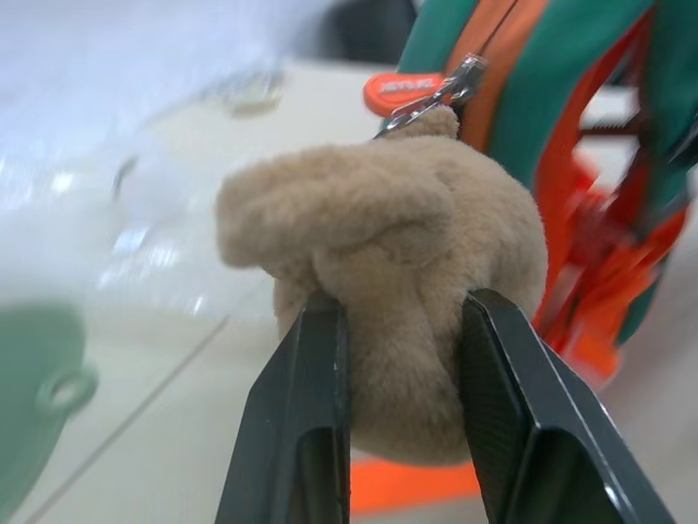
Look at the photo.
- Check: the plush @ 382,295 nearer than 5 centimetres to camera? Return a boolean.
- False
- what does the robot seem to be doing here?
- it seems to be gripping a fuzzy soft item, maybe to pick it up or move it.
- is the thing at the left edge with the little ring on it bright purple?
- no, the thing with the little ring at the left edge is green.
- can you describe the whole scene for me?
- two dark gripper jaws hold a fuzzy tan plush thing with a metal clip at its top, over a pale surface with a thin dark line across it. behind it on the right is a blurry bunch of green, orange and red things, and a green piece with a small ring sits at the left edge. there's also some shiny, clear-looking material on the left.
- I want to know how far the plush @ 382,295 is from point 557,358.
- 3.0 centimetres
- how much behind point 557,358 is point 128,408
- 23.9 centimetres
